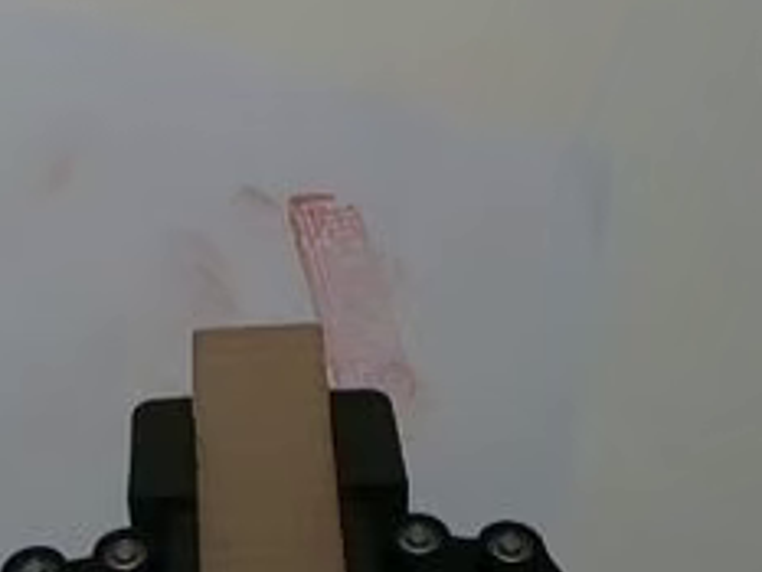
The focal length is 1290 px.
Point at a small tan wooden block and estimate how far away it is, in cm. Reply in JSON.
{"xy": [266, 426], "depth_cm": 16.0}
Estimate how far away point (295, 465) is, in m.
0.157
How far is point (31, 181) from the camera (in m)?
0.233
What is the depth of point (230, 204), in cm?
23.1
